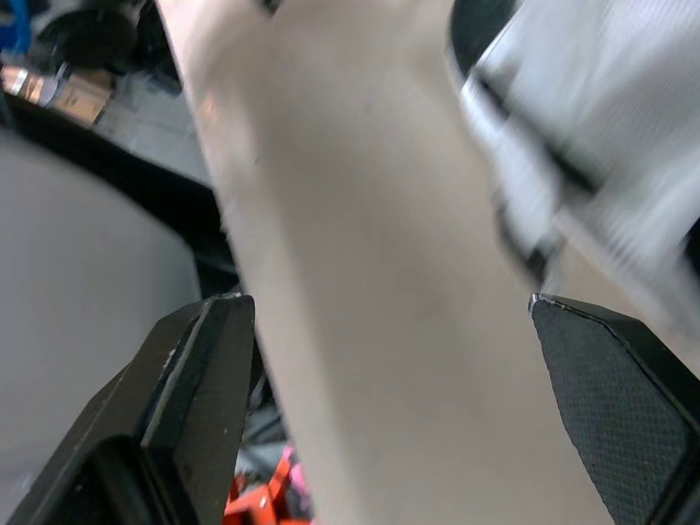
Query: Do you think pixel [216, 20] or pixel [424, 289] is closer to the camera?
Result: Pixel [424, 289].
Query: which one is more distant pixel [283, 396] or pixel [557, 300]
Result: Pixel [283, 396].
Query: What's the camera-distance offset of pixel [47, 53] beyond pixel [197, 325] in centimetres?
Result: About 21.0 centimeters.
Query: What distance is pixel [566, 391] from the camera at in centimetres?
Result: About 8.9 centimeters.
